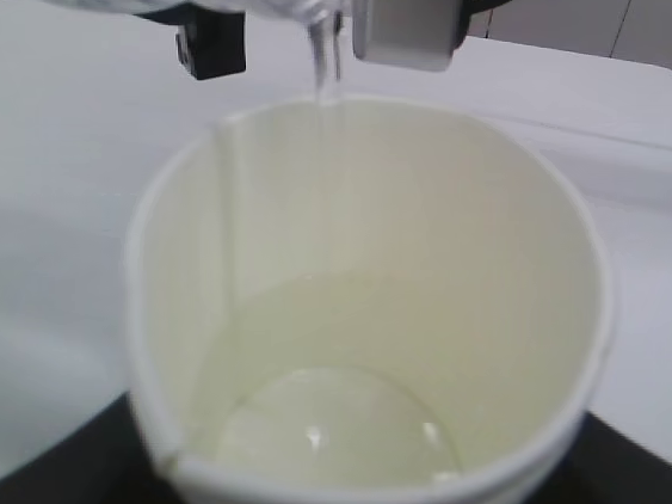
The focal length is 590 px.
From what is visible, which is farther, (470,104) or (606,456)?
(470,104)

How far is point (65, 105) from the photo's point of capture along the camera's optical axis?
1.172 feet

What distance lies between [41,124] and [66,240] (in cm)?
11.4

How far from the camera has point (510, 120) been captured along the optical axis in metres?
0.378

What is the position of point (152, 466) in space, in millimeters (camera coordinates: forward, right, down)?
(82, -25, 29)

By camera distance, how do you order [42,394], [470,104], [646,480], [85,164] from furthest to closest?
1. [470,104]
2. [85,164]
3. [42,394]
4. [646,480]

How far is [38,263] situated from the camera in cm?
25.0

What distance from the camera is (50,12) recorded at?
476 mm

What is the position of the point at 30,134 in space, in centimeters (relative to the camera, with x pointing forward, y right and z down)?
(32.9, -17.2, -6.6)

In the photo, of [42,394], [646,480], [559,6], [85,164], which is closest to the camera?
[646,480]

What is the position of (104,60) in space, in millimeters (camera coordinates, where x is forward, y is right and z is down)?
(411, -163, -135)

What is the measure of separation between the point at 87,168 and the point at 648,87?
384mm

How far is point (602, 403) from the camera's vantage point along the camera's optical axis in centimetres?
21.3

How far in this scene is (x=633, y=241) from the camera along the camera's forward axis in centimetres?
28.6

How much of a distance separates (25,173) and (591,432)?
0.297 m

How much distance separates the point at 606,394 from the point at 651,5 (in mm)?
1425

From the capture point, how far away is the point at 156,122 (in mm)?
349

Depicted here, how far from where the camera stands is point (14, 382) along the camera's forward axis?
0.204 m

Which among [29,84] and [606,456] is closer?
[606,456]

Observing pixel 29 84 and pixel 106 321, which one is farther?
pixel 29 84

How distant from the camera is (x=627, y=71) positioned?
450mm

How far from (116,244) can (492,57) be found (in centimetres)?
32.9

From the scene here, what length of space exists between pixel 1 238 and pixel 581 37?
1.494m
